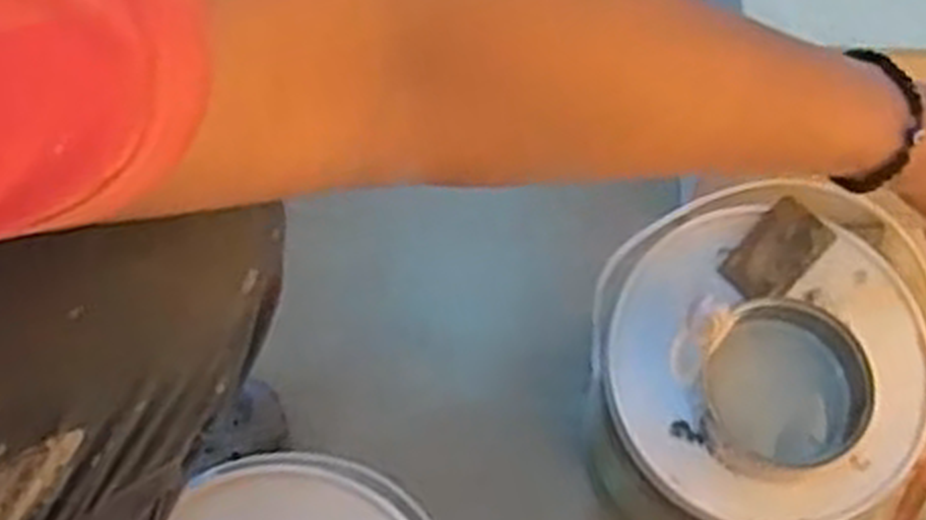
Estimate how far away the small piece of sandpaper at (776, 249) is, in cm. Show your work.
Edge pixels: (815, 212), (738, 296)
Physical span ≈ 6.2 cm
Apparent span = √((815 − 738)² + (296 − 212)²) = 114 px
Focal length ≈ 1190 px
Depth = focal length × physical span / apparent span = 1190 × 6.2 / 114 = 64.7 cm
